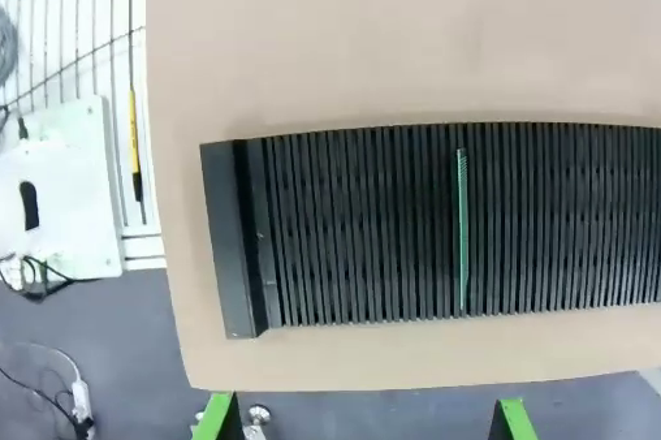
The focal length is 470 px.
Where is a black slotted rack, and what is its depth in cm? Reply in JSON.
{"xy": [333, 225], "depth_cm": 41.0}
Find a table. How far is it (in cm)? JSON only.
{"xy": [424, 30], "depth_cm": 37.9}
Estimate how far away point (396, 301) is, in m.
0.427
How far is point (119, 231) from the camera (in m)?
0.567
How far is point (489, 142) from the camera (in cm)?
38.5
